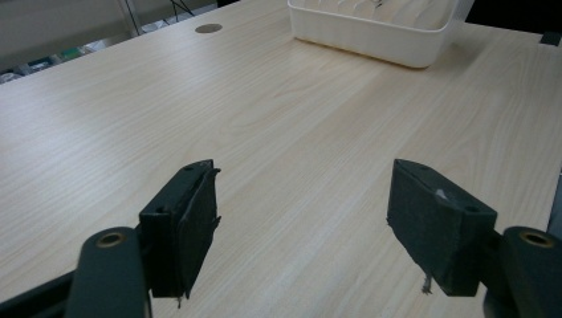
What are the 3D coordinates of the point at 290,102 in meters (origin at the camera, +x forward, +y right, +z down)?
(0.326, 0.011, -0.064)

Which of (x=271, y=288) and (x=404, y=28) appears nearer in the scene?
(x=271, y=288)

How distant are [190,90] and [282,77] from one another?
118 mm

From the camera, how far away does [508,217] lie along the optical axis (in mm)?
203

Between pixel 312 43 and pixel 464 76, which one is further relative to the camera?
pixel 312 43

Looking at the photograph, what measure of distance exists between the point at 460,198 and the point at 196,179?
7.1cm

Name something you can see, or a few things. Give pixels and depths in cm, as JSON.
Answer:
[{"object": "tray", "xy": [370, 36], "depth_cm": 37.5}]

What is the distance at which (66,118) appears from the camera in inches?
12.78

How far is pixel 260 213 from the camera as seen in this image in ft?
0.71

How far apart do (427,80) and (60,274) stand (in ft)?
1.31

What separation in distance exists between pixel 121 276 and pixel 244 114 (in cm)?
27.0

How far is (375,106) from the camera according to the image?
12.28 inches

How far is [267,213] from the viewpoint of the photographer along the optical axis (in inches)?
8.53

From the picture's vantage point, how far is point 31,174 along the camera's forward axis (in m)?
0.26

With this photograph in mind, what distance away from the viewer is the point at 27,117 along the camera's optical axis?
13.05 inches

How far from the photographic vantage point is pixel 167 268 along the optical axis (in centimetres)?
6.8

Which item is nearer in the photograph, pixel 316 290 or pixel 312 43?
pixel 316 290

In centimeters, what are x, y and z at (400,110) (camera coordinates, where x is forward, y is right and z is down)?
(30.4, 12.7, -5.2)
